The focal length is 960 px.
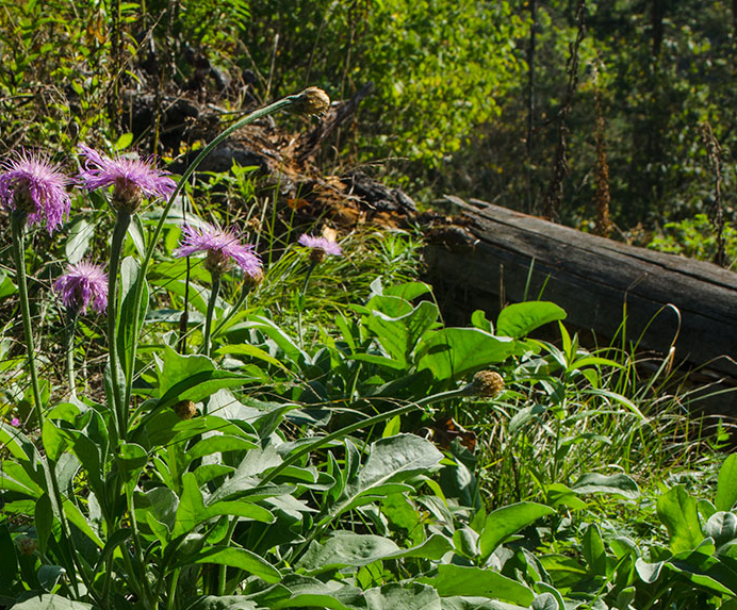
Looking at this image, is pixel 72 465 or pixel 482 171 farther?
pixel 482 171

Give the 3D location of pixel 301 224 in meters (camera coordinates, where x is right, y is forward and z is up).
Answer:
(-0.30, 4.34, 0.36)

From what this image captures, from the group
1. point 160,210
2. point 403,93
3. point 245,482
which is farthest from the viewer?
point 403,93

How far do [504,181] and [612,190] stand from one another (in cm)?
389

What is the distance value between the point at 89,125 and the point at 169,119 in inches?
61.3

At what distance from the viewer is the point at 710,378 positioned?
3598mm

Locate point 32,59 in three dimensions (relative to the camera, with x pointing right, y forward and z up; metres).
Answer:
(-1.21, 3.46, 0.88)

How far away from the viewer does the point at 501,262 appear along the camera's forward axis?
13.3 ft

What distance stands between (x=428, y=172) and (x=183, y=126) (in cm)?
809

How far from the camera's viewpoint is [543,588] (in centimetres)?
200

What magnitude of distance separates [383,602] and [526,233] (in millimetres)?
2610

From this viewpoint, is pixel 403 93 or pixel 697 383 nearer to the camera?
pixel 697 383

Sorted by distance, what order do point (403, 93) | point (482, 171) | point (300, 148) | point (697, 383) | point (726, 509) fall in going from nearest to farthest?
point (726, 509)
point (697, 383)
point (300, 148)
point (403, 93)
point (482, 171)

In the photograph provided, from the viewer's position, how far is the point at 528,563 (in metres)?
2.06

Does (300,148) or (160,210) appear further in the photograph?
(300,148)

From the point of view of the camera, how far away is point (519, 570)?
6.90ft

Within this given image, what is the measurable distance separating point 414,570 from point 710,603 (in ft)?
2.35

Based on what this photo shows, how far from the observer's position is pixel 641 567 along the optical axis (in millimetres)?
2070

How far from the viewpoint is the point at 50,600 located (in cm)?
154

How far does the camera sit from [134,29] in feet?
18.4

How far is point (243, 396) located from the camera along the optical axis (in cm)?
218

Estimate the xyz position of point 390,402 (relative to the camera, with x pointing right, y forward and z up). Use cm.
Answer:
(6, 259, -26)

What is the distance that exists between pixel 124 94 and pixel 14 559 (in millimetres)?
2864
